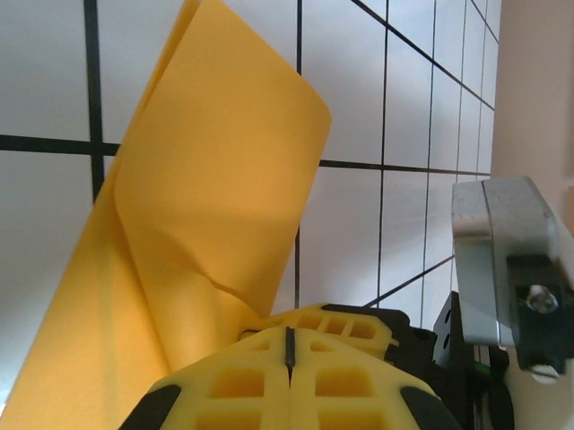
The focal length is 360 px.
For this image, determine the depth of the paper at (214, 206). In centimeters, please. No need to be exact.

approximately 14 centimeters

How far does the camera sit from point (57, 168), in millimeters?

approximately 101 millimeters

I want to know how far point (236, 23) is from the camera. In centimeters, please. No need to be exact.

approximately 14 centimeters

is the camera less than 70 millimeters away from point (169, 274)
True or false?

false

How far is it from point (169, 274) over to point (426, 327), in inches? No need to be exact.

approximately 13 inches

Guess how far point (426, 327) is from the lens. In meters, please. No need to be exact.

approximately 0.37 meters

